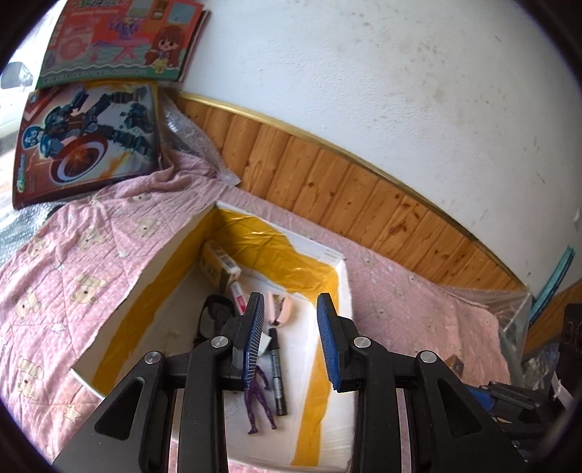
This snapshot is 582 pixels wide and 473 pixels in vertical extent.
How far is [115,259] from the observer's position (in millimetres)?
298

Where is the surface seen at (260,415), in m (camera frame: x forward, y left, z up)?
(0.214, 0.034, -0.215)

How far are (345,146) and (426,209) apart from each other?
30.5 centimetres

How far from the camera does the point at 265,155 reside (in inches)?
24.14

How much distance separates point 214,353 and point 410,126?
0.649 m

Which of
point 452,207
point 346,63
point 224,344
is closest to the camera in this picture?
point 224,344

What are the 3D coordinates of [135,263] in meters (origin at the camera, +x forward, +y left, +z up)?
(0.313, 0.254, -0.037)

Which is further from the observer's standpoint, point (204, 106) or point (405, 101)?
point (204, 106)

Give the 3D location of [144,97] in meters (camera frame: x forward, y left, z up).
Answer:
(0.441, 0.405, 0.406)

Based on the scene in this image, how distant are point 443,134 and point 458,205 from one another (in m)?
0.227

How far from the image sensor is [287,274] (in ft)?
1.266

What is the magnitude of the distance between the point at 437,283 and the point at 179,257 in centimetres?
81.6

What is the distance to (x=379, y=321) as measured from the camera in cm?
43.4

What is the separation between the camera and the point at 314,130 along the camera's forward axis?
0.556 meters

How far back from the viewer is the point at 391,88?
0.445 meters

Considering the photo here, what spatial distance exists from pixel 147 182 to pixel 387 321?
2.107 ft

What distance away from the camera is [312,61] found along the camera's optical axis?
45.5cm

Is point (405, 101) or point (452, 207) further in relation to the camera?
point (452, 207)

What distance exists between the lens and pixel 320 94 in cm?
50.1

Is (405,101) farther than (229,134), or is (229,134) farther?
(229,134)

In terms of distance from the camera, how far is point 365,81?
17.89 inches

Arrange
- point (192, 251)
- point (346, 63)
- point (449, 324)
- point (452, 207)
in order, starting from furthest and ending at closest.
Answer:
point (452, 207), point (449, 324), point (346, 63), point (192, 251)

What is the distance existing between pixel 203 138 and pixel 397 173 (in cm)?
57.1
